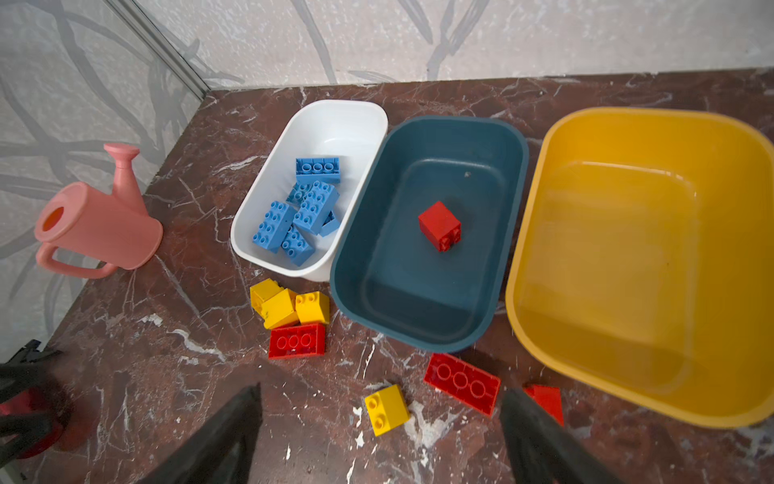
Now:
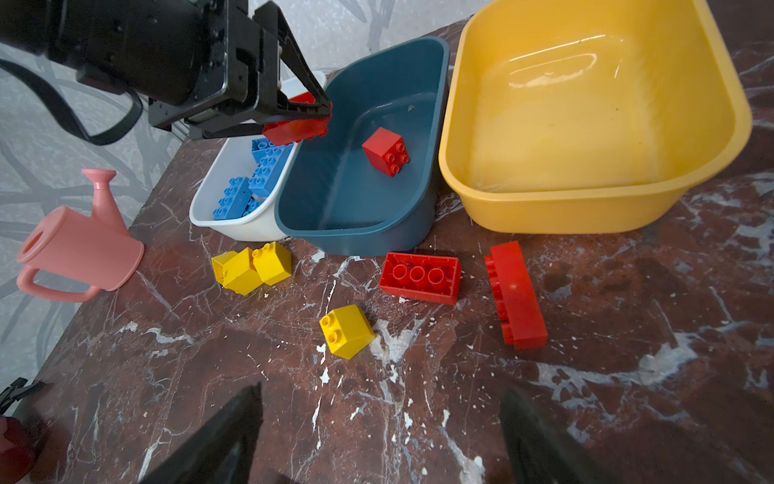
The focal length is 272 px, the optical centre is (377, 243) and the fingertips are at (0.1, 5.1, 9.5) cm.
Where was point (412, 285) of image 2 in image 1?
[454, 390]
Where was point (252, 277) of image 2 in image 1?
[292, 318]
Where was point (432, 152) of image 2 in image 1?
[501, 286]
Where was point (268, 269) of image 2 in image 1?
[310, 317]
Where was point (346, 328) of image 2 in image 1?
[389, 413]
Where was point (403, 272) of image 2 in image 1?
[447, 374]
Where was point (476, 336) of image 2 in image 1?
[502, 447]
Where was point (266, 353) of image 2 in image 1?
[302, 398]
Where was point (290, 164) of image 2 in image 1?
[346, 227]
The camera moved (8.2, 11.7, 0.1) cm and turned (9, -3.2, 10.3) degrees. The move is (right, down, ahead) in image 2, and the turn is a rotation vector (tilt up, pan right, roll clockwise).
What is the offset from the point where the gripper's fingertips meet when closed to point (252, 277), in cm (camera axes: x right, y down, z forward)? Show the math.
Same point in image 1: (292, 318)
Lens distortion: small
With the camera's turn undone = (292, 318) rotated by (-9, 3.2, -10.3) degrees = (323, 378)
Disparity in y = 378 - 277 = 101 px
Pixels from centre = 378 - 243 = 135 px
Depth = (focal length * move down - pixels from centre * move ahead) / disparity = (272 * 11.7 - 135 * 0.1) / 101 = (3182.4 - 13.5) / 101 = 3168.9 / 101 = 31.4 cm
Right of the camera ~ -14.4 cm
Down from the camera ~ 3.6 cm
Offset = (right, down, depth) - fingertips = (-14.4, 3.6, 31.4) - (0.1, 5.1, 9.5) = (-14.5, -1.5, 21.9) cm
Is that point where the fingertips would close? no
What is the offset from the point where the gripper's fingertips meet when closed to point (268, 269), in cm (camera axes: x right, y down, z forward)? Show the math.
Same point in image 1: (310, 317)
Lens distortion: small
With the camera's turn undone = (310, 317) rotated by (-9, 3.2, -10.3) degrees = (341, 374)
Disparity in y = 374 - 269 = 105 px
Pixels from centre = 374 - 243 = 131 px
Depth = (focal length * move down - pixels from centre * move ahead) / disparity = (272 * 11.7 - 131 * 0.1) / 105 = (3182.4 - 13.1) / 105 = 3169.3 / 105 = 30.2 cm
Right of the camera ~ -12.1 cm
Down from the camera ~ 2.6 cm
Offset = (right, down, depth) - fingertips = (-12.1, 2.6, 30.2) - (0.1, 5.1, 9.5) = (-12.2, -2.5, 20.7) cm
Is that point where the fingertips would close? no
